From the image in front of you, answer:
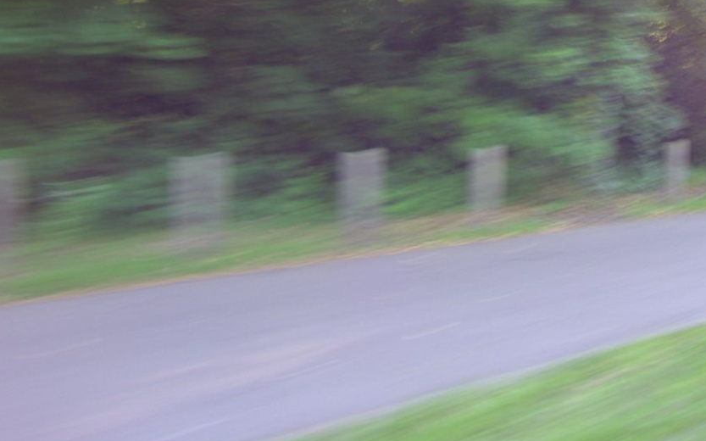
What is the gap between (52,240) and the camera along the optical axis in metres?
8.12

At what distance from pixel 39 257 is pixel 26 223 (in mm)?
2264

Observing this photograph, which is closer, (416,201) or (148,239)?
(148,239)

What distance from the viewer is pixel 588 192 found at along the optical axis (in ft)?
34.3

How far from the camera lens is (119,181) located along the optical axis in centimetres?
829

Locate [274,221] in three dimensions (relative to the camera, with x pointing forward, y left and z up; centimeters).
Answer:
(923, 80, 0)

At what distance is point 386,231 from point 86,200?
112 inches

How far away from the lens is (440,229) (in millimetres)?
9001

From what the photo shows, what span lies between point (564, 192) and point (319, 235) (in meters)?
3.60

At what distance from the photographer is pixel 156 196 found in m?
8.97

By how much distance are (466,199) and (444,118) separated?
1658mm

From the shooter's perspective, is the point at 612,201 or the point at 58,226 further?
the point at 612,201

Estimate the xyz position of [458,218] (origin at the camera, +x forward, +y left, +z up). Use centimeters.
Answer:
(945, -121, 2)

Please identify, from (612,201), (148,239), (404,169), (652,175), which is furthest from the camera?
(652,175)

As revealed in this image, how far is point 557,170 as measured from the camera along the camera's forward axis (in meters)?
10.8

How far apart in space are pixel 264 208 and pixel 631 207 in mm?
4560

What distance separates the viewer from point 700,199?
11296 millimetres

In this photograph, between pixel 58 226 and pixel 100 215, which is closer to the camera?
pixel 58 226

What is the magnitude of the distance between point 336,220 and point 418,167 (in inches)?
120

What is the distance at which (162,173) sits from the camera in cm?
895

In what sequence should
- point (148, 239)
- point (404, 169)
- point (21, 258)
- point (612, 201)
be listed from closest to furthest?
1. point (21, 258)
2. point (148, 239)
3. point (612, 201)
4. point (404, 169)

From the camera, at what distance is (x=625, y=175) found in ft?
44.3

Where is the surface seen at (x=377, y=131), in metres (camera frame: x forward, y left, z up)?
(12.62, -0.39, 1.28)
